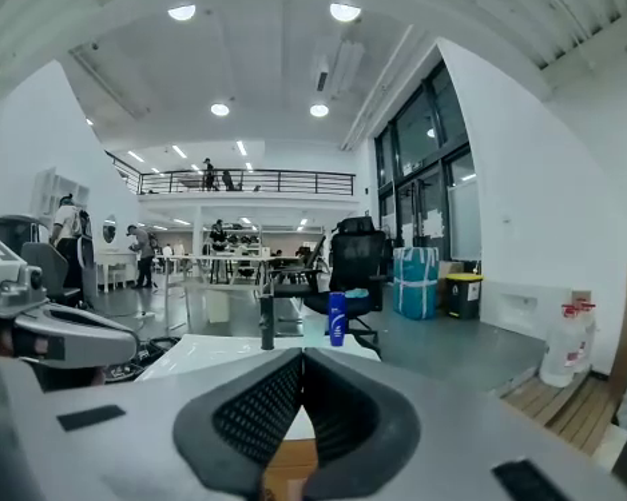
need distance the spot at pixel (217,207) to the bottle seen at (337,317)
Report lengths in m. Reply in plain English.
Best guess: 5.78 metres.
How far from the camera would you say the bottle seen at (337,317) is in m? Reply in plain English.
Around 0.62 metres.
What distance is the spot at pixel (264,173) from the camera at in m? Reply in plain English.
Its depth is about 5.94 metres.
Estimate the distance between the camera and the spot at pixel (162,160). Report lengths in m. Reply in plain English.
Estimated at 5.96 metres.
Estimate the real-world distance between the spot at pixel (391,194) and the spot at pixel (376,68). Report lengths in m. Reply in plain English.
Approximately 3.09 metres.
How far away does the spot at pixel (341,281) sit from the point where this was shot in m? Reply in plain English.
Estimated at 1.77 metres.
